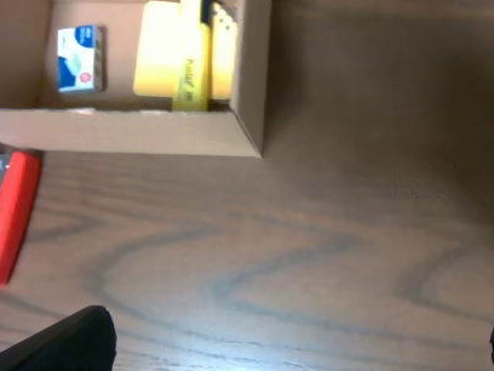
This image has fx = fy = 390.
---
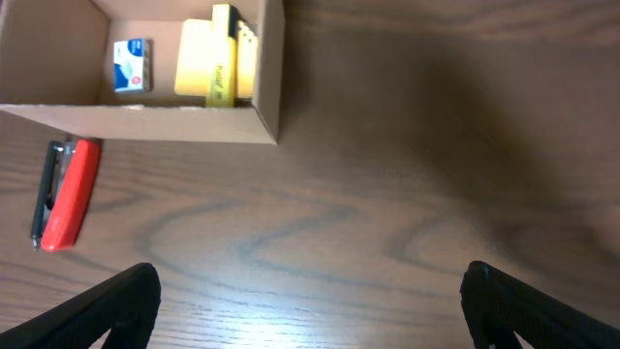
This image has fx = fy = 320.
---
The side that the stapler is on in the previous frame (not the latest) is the left.
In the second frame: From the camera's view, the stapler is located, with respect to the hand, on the left.
